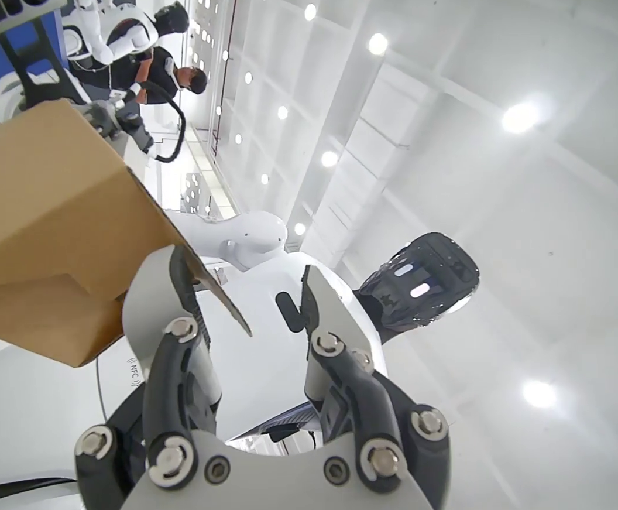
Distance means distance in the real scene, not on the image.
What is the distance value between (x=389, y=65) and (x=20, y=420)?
17.832 ft

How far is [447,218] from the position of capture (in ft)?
14.13

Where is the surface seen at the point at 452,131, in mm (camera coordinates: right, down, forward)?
(1955, -1690, 4104)

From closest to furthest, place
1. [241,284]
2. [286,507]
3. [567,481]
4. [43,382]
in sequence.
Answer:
[286,507]
[43,382]
[241,284]
[567,481]

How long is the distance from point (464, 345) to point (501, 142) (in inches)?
107.47

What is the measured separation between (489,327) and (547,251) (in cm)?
117.5

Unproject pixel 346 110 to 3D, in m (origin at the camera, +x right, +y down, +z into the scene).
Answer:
(0.674, -2.606, 5.288)

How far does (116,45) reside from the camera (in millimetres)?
1720

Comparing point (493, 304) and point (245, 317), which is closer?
point (245, 317)

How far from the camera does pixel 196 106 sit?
749.8cm

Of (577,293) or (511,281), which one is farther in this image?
(511,281)

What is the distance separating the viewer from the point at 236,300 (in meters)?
0.43

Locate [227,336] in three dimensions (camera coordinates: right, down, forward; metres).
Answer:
(-0.116, 0.118, 0.387)

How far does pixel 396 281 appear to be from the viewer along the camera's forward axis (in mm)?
582

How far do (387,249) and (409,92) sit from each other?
2378 millimetres

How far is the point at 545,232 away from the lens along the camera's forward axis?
3.44 meters

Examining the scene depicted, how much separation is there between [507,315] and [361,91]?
4219 mm

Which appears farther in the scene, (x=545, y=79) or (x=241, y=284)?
(x=545, y=79)

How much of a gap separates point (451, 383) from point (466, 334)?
0.86 meters

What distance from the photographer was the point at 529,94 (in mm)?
3317

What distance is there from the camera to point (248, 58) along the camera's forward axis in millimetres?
6676

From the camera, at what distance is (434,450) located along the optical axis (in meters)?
0.07

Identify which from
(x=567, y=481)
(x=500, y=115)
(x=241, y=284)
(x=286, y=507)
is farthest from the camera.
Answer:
(x=500, y=115)
